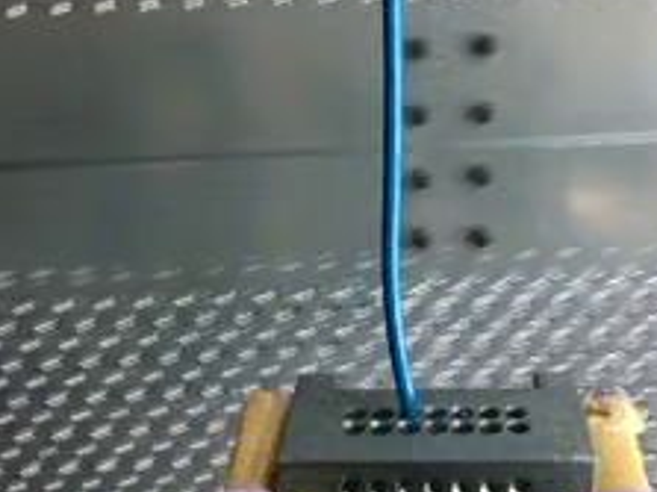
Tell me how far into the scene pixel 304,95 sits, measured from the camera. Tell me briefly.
16.6 inches or so.
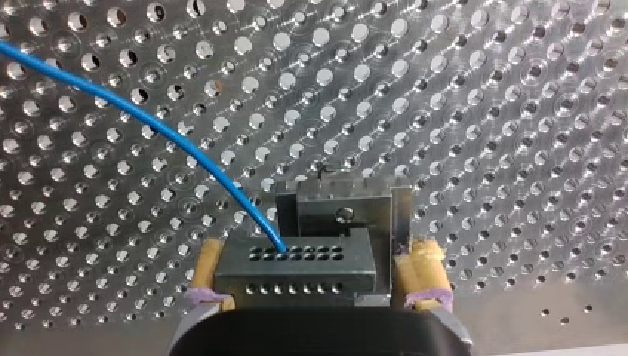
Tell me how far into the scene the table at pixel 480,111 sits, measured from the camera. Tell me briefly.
9.6 inches or so.
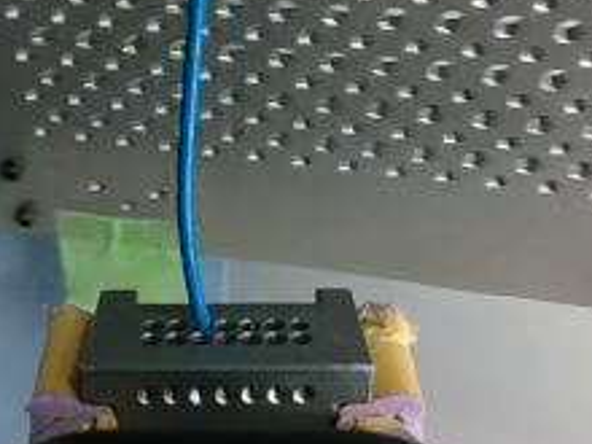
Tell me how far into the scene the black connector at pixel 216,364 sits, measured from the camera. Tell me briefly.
4.2 inches or so.
